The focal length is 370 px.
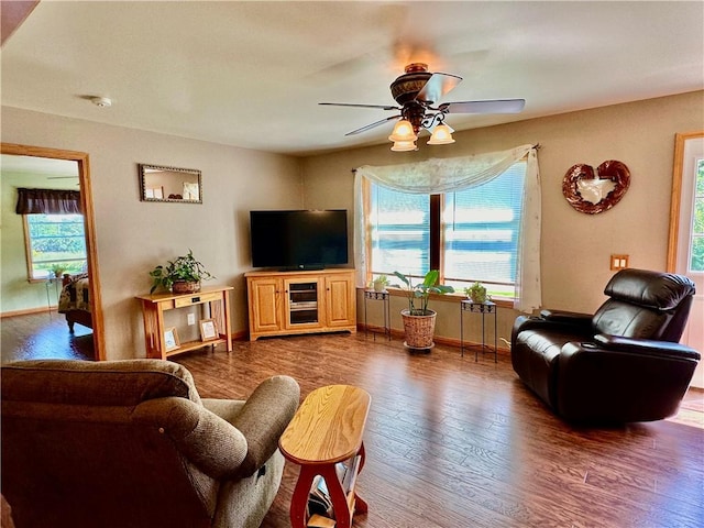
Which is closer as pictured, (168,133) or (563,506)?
(563,506)

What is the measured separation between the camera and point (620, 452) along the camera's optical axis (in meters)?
2.26

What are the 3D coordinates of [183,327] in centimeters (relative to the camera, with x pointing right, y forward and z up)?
(-197, 429, -74)

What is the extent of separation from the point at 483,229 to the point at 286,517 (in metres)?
3.35

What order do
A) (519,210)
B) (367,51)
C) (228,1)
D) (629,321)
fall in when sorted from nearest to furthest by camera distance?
(228,1)
(367,51)
(629,321)
(519,210)

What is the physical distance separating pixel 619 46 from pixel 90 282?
4.52 meters

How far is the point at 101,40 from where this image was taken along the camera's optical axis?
1975 mm

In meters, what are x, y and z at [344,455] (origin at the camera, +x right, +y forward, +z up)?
(-0.03, 1.39, -0.73)

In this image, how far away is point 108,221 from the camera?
3629 millimetres

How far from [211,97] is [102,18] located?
44.8 inches

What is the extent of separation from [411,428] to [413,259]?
8.07 feet

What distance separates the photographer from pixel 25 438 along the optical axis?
119 cm

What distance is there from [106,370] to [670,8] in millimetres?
2855

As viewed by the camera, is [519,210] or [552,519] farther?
[519,210]

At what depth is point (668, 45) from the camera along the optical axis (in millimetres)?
2148

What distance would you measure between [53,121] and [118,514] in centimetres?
340

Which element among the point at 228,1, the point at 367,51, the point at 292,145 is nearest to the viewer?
the point at 228,1

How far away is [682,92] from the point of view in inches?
117

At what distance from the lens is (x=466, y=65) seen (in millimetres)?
2389

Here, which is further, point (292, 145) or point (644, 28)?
point (292, 145)

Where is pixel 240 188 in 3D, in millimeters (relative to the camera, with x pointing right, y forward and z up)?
(-1461, 4828, 986)

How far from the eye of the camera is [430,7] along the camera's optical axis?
1.73m

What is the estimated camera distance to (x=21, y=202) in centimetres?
659
